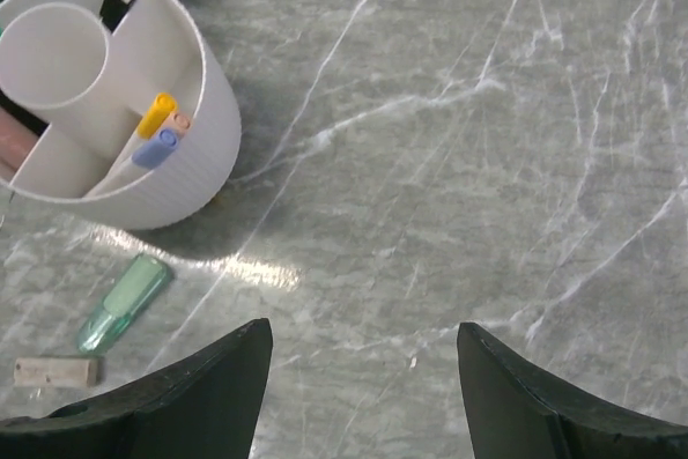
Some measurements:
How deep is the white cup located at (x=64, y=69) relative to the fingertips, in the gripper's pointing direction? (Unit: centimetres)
18.1 cm

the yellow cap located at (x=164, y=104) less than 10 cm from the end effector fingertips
no

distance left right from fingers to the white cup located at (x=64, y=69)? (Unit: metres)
left 0.182 m

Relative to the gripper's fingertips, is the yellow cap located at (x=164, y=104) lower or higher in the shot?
higher

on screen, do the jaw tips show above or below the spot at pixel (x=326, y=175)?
below

